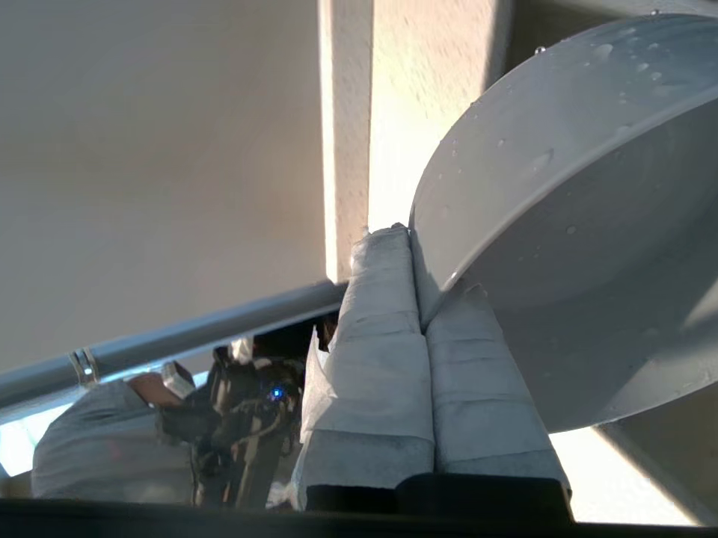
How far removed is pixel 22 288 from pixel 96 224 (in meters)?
0.087

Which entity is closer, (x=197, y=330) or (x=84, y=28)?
(x=84, y=28)

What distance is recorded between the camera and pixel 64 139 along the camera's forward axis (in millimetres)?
393

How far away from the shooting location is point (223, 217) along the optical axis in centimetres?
50.1

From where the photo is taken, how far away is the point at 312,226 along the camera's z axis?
1.853 feet

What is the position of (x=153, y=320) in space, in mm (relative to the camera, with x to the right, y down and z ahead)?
(-222, 56, 524)

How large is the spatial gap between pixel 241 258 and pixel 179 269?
66 mm

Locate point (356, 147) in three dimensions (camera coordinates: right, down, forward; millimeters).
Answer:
(-2, -120, 476)

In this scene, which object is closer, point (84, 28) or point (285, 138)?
point (84, 28)

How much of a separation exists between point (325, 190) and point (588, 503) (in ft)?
1.256

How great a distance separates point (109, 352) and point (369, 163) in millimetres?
354

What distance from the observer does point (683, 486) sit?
27.5 centimetres

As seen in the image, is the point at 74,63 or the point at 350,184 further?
the point at 350,184

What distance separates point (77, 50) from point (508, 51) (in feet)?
1.048

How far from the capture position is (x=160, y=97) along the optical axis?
0.413m

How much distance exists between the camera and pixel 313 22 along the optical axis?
1.441 feet

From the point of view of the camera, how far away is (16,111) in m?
0.367

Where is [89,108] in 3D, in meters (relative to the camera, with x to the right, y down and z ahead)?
(-0.218, -0.130, 0.390)

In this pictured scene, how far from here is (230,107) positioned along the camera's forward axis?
44.6 centimetres

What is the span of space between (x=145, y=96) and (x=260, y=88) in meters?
0.101

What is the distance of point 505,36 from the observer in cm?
32.4
